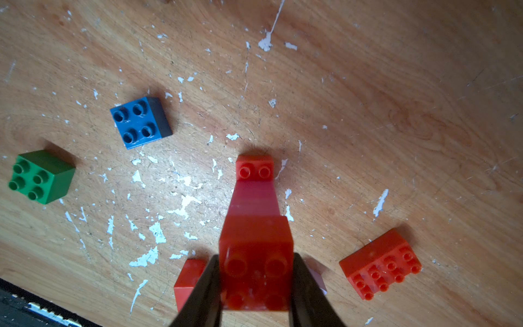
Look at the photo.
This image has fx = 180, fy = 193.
Q1. From the tips of the fingers, how far is it to the red studded plastic brick located at (378, 266), in centimeters? Digits only.
A1. 14.7

Q2. How far left or right, up or down, and forward or back must the fingertips move to reach the blue brick located at (142, 124), in centimeters?
A2. 9.0 to the left, 4.7 up and 7.7 forward

Q3. How far must the end effector travel sideways and vertically to aim directly at the green brick located at (42, 175), in centimeters?
A3. 18.0 to the left and 0.8 up

Q4. Approach-axis distance from fingertips to the green brick located at (42, 175), please. In centimeters, please. Digits only.
A4. 6.8

